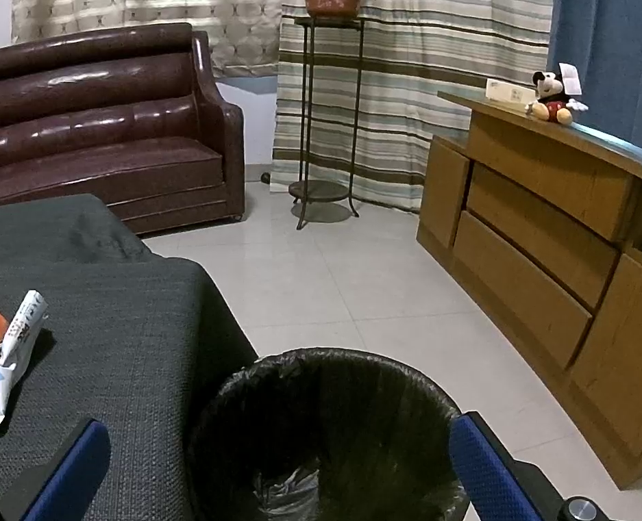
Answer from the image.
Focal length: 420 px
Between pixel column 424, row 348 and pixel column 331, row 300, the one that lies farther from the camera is pixel column 331, row 300.
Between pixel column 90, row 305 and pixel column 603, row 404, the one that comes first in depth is pixel column 90, row 305.
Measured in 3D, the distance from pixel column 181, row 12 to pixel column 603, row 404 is 2.44 meters.
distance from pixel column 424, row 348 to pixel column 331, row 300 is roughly 0.36 meters
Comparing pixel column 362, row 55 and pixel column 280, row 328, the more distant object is pixel column 362, row 55.
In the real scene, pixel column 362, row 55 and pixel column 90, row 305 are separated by 1.76 meters, point to point.
